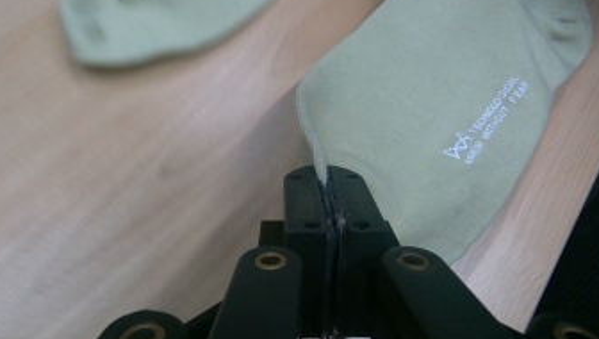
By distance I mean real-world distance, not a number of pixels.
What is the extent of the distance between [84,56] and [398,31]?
0.122 m

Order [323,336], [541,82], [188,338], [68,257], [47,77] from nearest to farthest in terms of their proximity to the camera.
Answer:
[188,338] → [323,336] → [68,257] → [47,77] → [541,82]

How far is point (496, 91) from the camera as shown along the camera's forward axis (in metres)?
0.154

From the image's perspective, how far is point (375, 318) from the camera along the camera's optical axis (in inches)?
3.04

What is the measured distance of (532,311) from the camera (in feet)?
0.434

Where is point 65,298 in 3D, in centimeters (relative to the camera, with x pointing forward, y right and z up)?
(10.8, -6.8, -3.8)

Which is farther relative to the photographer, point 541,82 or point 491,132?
point 541,82

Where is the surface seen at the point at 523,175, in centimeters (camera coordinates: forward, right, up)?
(15.6, 8.8, -0.3)

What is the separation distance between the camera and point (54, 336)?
103 millimetres

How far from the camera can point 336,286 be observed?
0.079 metres

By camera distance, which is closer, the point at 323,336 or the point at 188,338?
the point at 188,338

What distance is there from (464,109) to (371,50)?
0.041 m

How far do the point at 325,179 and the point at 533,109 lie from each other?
100 mm

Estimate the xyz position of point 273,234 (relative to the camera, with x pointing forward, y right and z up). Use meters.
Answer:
(0.087, -0.006, -0.015)

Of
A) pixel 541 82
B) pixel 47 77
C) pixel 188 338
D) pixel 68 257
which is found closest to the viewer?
pixel 188 338

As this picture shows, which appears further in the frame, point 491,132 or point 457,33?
point 457,33

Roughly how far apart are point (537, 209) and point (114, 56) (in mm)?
172

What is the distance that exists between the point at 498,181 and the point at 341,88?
6.2 cm

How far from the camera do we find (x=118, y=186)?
12.5cm

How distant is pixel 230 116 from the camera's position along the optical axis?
5.67 inches

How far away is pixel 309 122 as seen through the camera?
12.2 centimetres

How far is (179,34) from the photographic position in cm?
15.6
